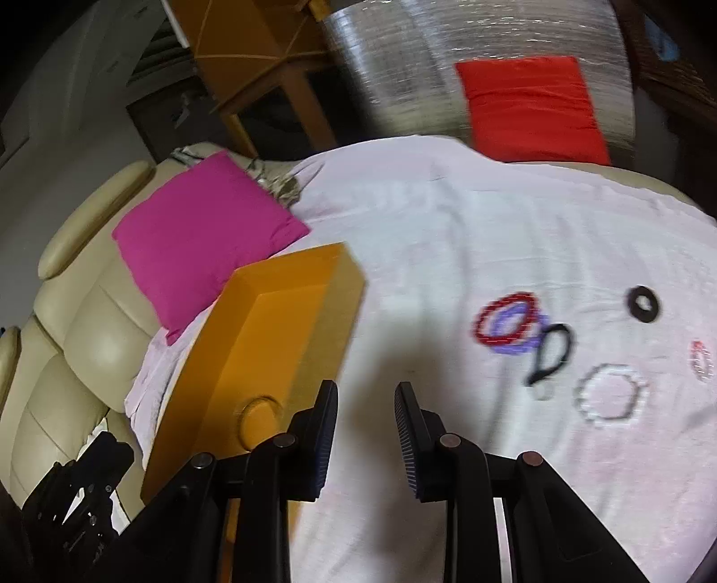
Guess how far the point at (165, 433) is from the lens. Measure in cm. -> About 26 centimetres from the camera.
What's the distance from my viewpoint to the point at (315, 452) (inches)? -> Depth: 3 inches.
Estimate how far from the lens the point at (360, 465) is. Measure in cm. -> I'd say 21 centimetres.
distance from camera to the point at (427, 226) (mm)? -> I'd say 399 millimetres.
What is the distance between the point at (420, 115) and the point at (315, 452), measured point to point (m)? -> It's about 1.06 metres.
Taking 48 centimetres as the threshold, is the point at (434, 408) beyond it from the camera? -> No
